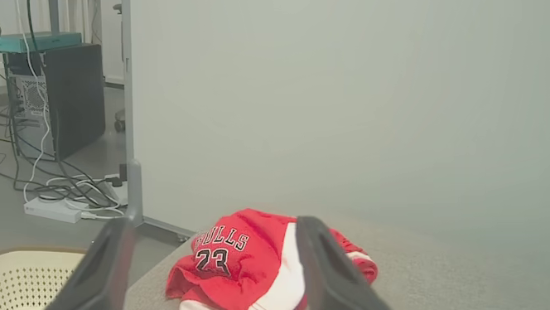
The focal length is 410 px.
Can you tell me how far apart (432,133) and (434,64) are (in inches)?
4.81

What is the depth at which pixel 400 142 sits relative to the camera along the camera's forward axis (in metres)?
0.81

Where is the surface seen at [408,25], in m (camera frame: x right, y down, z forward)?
(0.229, -0.221, 0.762)

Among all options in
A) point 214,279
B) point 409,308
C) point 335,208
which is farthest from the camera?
point 335,208

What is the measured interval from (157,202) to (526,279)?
2.599 feet

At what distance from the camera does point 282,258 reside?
362mm

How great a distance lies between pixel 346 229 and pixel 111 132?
1.44 meters

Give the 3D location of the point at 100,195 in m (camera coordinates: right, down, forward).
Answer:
(-0.531, 0.121, 1.190)

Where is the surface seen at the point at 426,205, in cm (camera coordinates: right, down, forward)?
(29.2, 9.9, 81.9)

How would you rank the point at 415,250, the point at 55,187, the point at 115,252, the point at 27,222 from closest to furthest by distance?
the point at 115,252 → the point at 415,250 → the point at 27,222 → the point at 55,187

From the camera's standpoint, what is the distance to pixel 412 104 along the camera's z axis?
78.8 centimetres

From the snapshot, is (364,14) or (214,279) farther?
(364,14)

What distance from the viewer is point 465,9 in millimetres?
733

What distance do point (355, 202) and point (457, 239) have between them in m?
0.20

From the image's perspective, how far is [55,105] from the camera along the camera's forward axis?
129.5 cm

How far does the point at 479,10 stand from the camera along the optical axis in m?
0.73

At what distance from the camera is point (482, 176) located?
30.70 inches

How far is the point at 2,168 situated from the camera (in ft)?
4.42

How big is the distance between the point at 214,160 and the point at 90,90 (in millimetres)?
880

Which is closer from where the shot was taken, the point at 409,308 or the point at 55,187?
the point at 409,308

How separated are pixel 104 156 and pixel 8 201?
421 millimetres

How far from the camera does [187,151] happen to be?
94.7 centimetres

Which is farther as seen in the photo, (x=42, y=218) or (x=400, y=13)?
(x=42, y=218)
